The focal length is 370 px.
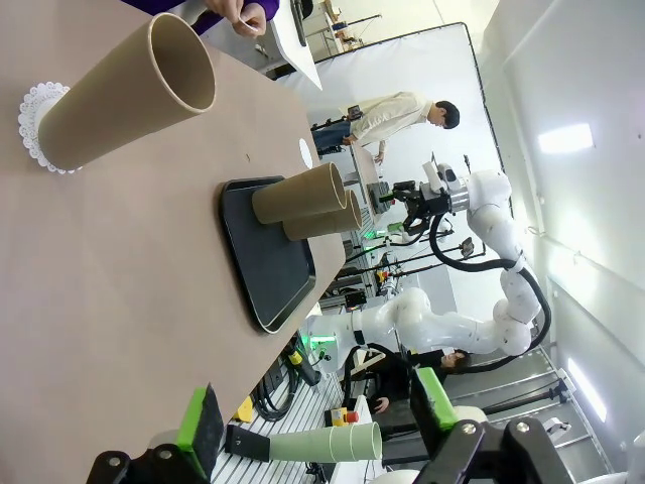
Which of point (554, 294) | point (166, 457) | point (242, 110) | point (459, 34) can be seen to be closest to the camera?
point (166, 457)

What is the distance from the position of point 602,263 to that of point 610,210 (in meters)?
0.53

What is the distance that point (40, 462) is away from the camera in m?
0.18

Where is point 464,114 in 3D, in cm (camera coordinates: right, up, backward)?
(139.8, 128.1, -312.5)

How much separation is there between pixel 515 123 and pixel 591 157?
143.4cm

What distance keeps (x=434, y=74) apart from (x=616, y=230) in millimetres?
2153

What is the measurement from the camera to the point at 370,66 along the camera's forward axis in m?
3.16

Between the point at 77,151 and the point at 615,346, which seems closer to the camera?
the point at 77,151

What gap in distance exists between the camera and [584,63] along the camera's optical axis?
2008 millimetres

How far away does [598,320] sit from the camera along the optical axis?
2.67m

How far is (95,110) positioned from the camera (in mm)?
217

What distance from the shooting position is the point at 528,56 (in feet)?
9.31

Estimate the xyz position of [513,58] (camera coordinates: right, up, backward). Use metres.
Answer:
(2.123, 2.055, -3.177)

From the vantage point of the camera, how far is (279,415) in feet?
2.75

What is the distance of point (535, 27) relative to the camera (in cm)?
245.3

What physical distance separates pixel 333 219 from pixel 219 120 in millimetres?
283

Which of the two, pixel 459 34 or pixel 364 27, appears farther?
pixel 364 27

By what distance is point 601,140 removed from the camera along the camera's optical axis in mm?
2144

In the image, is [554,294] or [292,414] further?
[554,294]

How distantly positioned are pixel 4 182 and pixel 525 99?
4211mm

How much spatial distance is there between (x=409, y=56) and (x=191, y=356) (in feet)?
11.40

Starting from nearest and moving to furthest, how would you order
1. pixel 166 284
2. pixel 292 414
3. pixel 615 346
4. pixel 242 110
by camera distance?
pixel 166 284 < pixel 242 110 < pixel 292 414 < pixel 615 346

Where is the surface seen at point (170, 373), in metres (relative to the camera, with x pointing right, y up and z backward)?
(-0.157, -0.133, -0.356)
